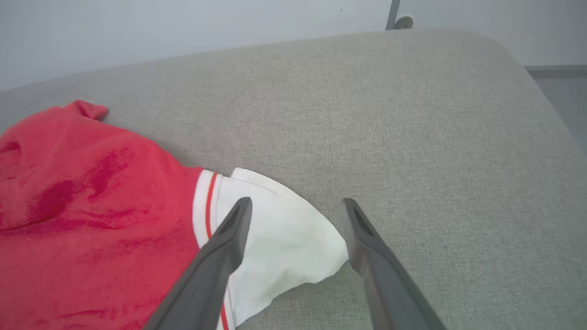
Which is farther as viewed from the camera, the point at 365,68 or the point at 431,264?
the point at 365,68

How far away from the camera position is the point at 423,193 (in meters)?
0.202

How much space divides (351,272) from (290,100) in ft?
0.639

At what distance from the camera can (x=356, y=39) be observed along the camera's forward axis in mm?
322

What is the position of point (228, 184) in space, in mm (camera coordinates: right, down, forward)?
(-56, 2, 192)

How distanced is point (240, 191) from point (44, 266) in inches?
7.45

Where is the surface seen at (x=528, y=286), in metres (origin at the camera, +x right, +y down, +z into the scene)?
(0.184, 0.082, 0.167)

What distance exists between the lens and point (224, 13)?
439 mm

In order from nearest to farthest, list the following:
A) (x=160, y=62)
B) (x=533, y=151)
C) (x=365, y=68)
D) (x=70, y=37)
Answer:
(x=533, y=151) < (x=365, y=68) < (x=160, y=62) < (x=70, y=37)

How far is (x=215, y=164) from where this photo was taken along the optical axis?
23.1cm

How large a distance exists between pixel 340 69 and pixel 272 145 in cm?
14.0

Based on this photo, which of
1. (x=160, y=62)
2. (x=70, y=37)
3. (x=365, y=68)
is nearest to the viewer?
(x=365, y=68)

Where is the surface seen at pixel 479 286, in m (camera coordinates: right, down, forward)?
(0.144, 0.081, 0.169)

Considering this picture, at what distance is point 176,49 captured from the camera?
49.7 cm

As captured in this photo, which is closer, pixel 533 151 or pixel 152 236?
pixel 152 236

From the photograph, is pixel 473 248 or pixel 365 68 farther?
pixel 365 68

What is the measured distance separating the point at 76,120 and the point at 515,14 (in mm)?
858

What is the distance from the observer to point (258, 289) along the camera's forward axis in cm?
17.3

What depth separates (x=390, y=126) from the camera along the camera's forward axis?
236 mm

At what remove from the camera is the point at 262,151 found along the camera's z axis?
0.766 feet

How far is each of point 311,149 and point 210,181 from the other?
0.335ft

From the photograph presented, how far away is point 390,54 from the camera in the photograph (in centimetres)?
29.4

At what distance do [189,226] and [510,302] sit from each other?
0.257 metres
